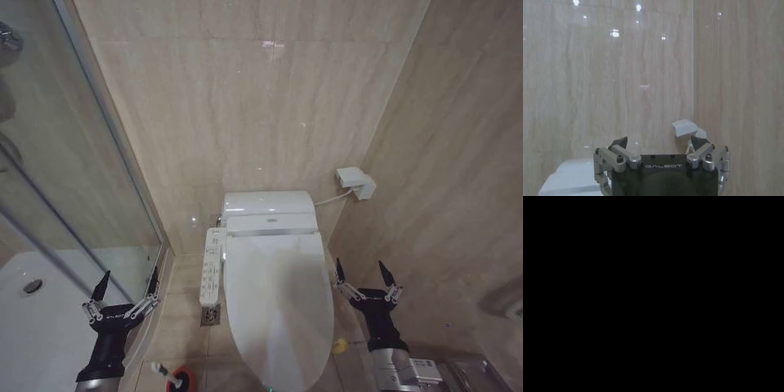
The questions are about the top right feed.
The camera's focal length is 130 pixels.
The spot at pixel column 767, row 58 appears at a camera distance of 13.1 inches.
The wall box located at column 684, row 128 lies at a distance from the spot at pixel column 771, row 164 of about 12.2 inches.
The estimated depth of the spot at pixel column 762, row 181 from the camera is 13.5 inches.
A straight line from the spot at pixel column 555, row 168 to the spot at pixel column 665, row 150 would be 22.0 inches long.
